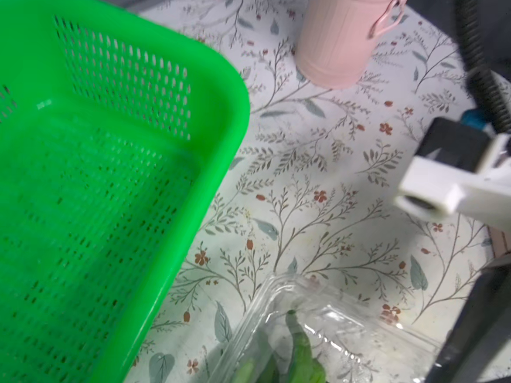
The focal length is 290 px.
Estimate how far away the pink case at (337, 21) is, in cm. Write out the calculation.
Physical size ≈ 8.5 cm
Opposite edges: (306, 12), (382, 34)
Apparent size = √((382 - 306)² + (34 - 12)²) = 79 px
Distance = focal length × physical size / apparent size = 290 × 8.5 / 79 = 31.2 cm
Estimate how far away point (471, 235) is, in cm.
31.0
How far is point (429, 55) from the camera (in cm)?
41.2
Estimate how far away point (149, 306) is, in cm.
16.3
